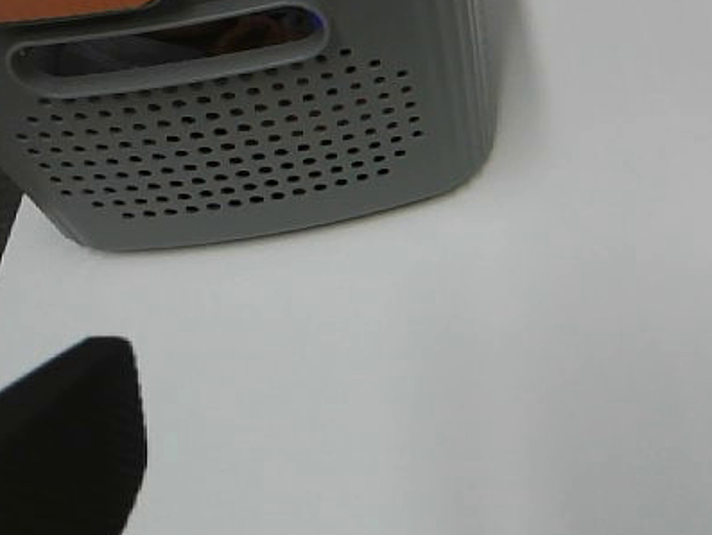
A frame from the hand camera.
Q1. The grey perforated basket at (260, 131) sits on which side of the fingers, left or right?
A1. left

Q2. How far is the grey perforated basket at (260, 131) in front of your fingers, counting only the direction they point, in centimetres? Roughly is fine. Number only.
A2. 27

